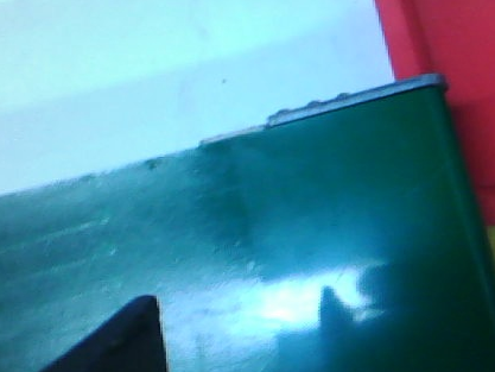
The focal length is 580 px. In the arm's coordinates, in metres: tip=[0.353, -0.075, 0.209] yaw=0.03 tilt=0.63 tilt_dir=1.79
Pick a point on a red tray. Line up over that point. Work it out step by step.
Red tray: at (467, 46)
Where the gripper would land: (389, 329)
Gap right in the image ≈ 0.046 m
Gap up in the image ≈ 0.152 m
Image right, in the arm's axes = (cos(yaw), sin(yaw)) = (cos(0.03), sin(0.03)) = (1.000, 0.030)
Image up, in the arm's axes = (-sin(yaw), cos(yaw)) = (-0.030, 1.000)
Move = gap right · image right + gap up · image up = 0.046 · (1.000, 0.030) + 0.152 · (-0.030, 1.000) = (0.041, 0.153) m
Target = tip + move = (0.353, -0.075) + (0.041, 0.153) = (0.394, 0.078) m
Distance to move = √(0.041² + 0.153²) = 0.158 m
Lined up to begin with (within 0.02 m)? 0.158 ≥ 0.02, so no
